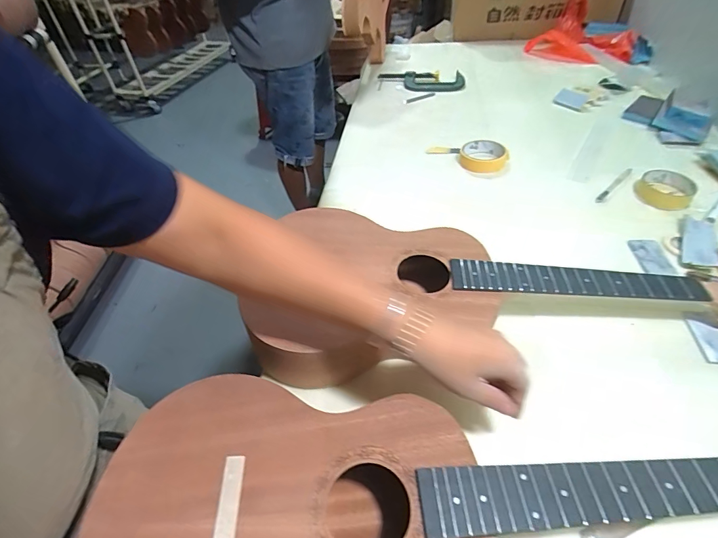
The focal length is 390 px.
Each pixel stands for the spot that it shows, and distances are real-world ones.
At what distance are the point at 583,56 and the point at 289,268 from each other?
1167 mm

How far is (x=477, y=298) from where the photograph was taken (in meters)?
0.442

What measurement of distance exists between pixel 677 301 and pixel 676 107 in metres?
0.537

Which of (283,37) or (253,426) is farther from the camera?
(283,37)

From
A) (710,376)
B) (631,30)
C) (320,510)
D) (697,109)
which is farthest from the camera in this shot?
(631,30)

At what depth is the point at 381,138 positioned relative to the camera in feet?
2.864

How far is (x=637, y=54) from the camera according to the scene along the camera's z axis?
40.34 inches

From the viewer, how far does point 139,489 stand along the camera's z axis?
30.8 cm

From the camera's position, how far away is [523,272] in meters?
0.467

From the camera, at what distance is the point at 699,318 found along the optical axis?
0.482 meters

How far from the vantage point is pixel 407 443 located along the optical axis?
1.081 feet

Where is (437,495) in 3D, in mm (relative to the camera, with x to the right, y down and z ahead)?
(60, 172, 299)

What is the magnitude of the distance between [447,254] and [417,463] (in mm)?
254

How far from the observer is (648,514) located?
0.949ft

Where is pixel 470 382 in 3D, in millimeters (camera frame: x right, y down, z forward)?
(92, 93, 325)

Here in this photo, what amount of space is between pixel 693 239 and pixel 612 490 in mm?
433

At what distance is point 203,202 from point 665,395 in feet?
1.697

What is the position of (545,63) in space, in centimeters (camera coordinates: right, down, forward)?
(52.3, -57.7, 110.9)

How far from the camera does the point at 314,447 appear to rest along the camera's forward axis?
0.327 meters

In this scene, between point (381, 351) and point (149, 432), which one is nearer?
point (149, 432)

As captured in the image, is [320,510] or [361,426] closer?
[320,510]

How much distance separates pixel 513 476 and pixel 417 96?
956 mm

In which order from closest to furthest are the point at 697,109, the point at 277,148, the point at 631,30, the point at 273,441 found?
the point at 273,441 < the point at 697,109 < the point at 631,30 < the point at 277,148
